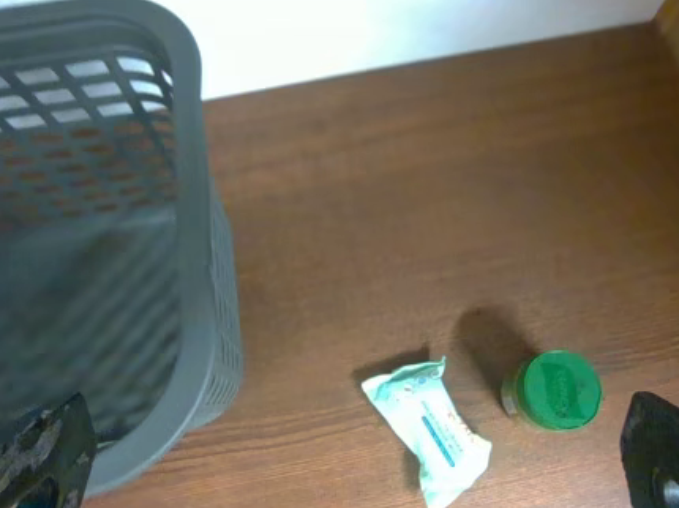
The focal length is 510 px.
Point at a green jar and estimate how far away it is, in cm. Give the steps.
Position in the image: (550, 393)
Edges: (540, 426), (566, 350)
Apparent size = sqrt((566 - 540)**2 + (426 - 350)**2) = 80 px
Real size ~ 6.8 cm
Depth = focal length * real size / apparent size = 510 * 6.8 / 80 = 43.4 cm
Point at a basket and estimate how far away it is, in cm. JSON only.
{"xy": [48, 278], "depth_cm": 53.2}
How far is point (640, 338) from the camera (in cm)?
52.7
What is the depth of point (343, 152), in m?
0.614
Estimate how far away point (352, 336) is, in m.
0.532
